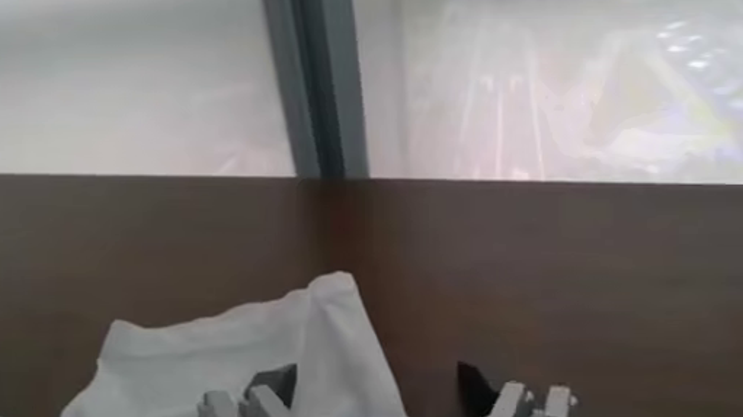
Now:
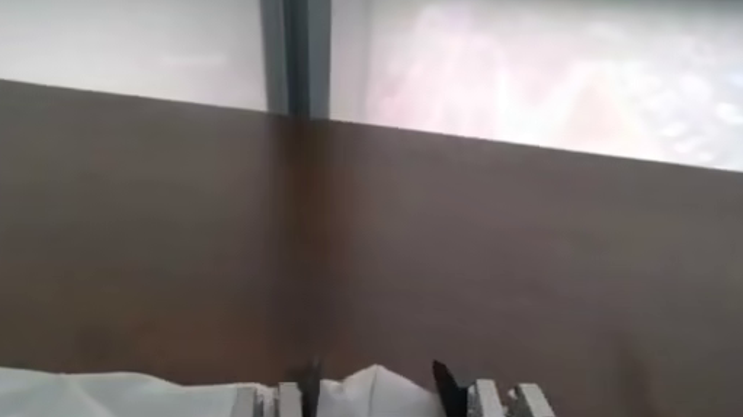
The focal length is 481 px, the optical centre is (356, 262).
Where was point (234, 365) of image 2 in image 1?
out of view
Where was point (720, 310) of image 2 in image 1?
out of view
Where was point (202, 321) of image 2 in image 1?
out of view
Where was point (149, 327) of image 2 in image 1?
out of view
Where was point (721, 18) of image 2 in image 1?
out of view
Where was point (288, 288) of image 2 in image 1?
out of view
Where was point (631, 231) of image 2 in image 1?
out of view
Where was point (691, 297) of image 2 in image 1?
out of view
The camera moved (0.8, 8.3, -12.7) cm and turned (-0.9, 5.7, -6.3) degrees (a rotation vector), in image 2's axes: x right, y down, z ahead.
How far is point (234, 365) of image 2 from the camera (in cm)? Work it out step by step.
Match in image 1: out of view, so can't triangulate
Depth by eye ≈ 26.0 cm
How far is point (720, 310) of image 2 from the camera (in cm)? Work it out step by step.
Match in image 1: out of view, so can't triangulate
Depth by eye ≈ 31.0 cm
